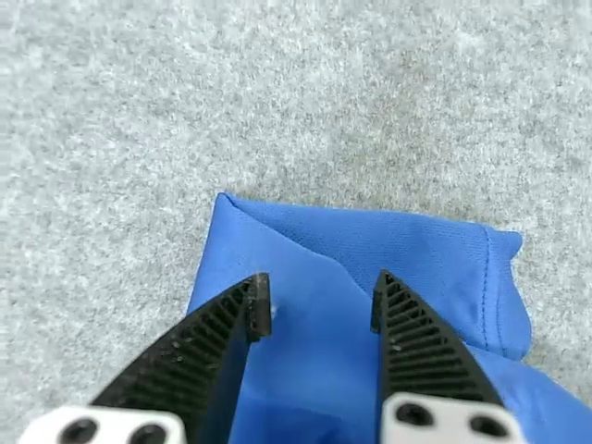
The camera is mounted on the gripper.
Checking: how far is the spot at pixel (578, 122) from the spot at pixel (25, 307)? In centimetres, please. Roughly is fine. 27
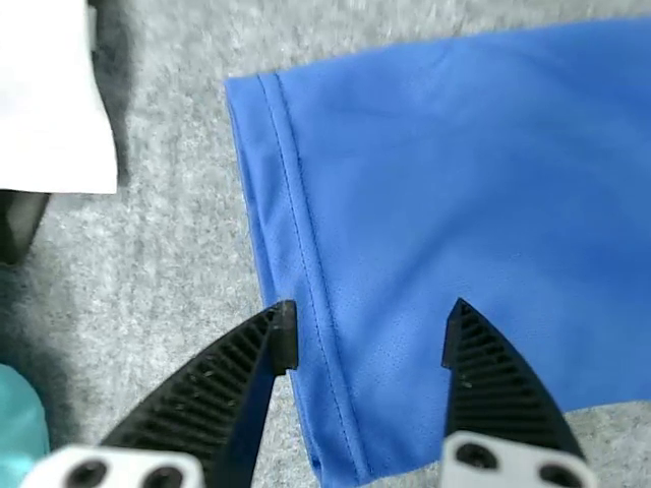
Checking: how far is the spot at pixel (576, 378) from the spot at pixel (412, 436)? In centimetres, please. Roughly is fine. 7
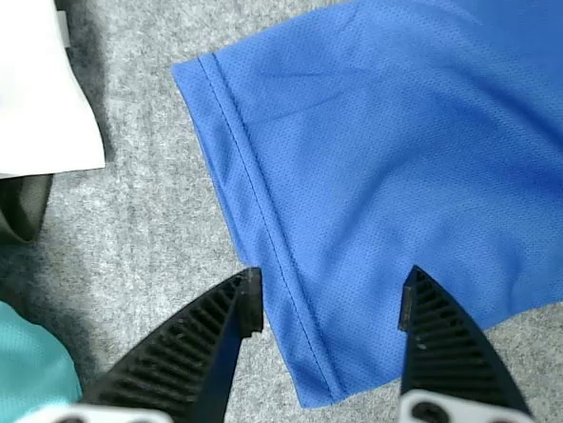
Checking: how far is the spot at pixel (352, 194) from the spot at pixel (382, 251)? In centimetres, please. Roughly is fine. 3
